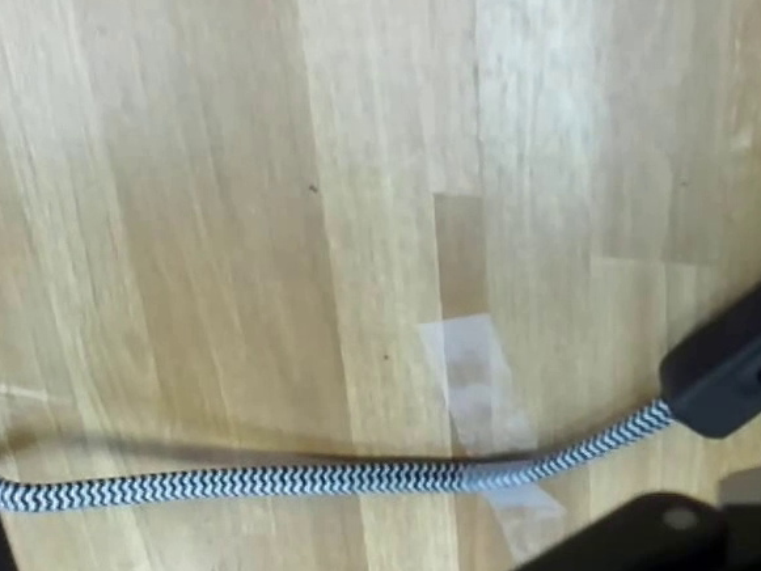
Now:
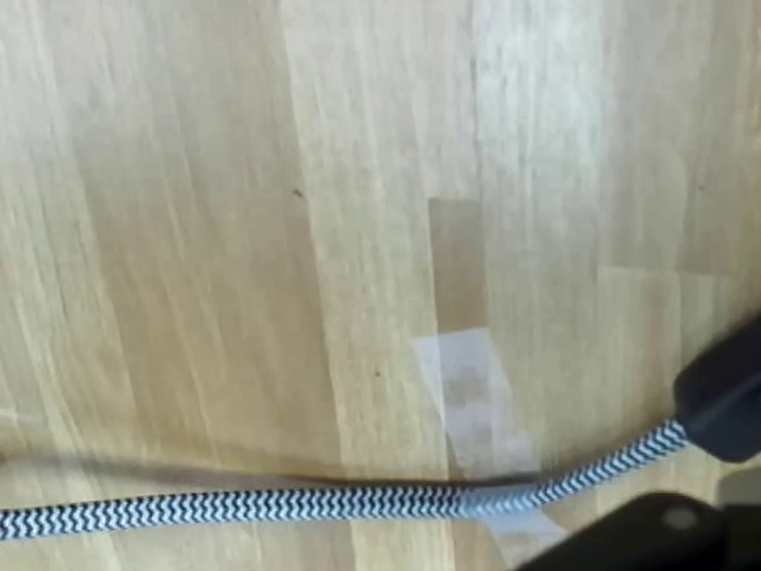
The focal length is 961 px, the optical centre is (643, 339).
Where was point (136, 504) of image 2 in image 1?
[160, 480]
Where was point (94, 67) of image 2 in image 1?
[127, 73]
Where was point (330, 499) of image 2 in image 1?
[341, 475]
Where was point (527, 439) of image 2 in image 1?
[525, 418]
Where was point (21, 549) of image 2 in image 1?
[49, 522]
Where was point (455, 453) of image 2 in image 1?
[457, 431]
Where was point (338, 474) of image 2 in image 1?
[348, 452]
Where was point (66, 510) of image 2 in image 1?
[94, 484]
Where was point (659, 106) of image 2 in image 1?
[645, 110]
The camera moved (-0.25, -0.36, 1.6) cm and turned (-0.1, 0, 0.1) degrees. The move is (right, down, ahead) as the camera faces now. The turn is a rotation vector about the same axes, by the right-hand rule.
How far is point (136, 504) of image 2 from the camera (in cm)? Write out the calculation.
Same point in image 1: (160, 480)
Lens distortion: small
Without the rotation = (160, 480) rotated by (0.1, 0, -0.1) degrees = (160, 479)
Parallax in y = 479 - 504 = -25 px
Pixels from centre = 479 - 339 = 140 px
Depth = (focal length * move down - pixels from centre * move ahead) / parallax = (961 * (-0.36) - 140 * 1.6) / (-25) = (-345.96 - 224) / (-25) = -569.96 / (-25) = 22.8 cm
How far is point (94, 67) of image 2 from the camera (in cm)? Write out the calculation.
Same point in image 1: (127, 73)
Lens distortion: small
Without the rotation = (127, 73) rotated by (0.1, 0, -0.1) degrees = (126, 72)
Parallax in x = 126 - 94 = 32 px
Pixels from centre = 126 - 643 = -517 px
Depth = (focal length * move right - pixels from centre * move ahead) / parallax = (961 * (-0.25) - (-517) * 1.6) / 32 = (-240.25 - (-827.2)) / 32 = 586.95 / 32 = 18.3 cm
